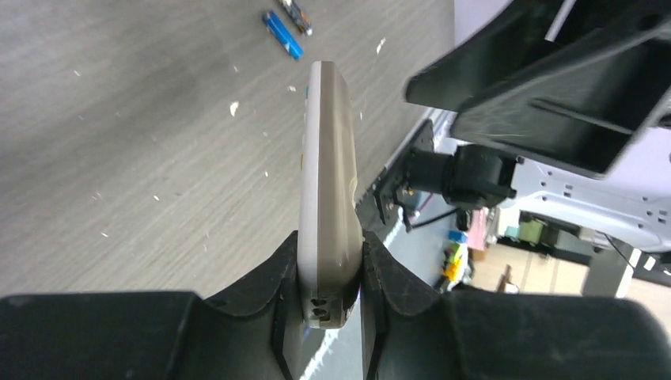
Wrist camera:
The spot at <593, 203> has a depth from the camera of 413 mm.
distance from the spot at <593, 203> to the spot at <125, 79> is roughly 492 mm
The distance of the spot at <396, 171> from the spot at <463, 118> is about 346 mm.
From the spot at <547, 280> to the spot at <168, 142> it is 4649 mm.
